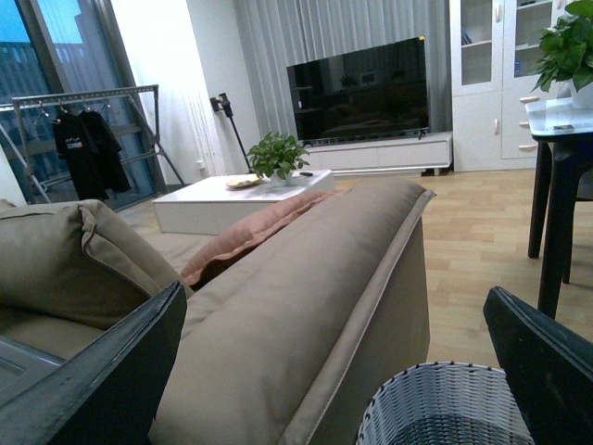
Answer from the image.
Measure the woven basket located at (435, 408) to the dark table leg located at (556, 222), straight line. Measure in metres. 0.897 m.
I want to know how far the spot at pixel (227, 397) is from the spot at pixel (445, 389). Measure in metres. 0.526 m.
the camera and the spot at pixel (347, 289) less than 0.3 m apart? No.
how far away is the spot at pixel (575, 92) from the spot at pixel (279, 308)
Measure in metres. 1.574 m.
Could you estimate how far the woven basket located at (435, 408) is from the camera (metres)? 0.725 m.
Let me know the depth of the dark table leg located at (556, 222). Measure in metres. 1.258 m.
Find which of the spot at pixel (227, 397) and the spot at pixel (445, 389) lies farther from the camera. The spot at pixel (445, 389).
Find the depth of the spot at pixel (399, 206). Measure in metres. 0.861 m.
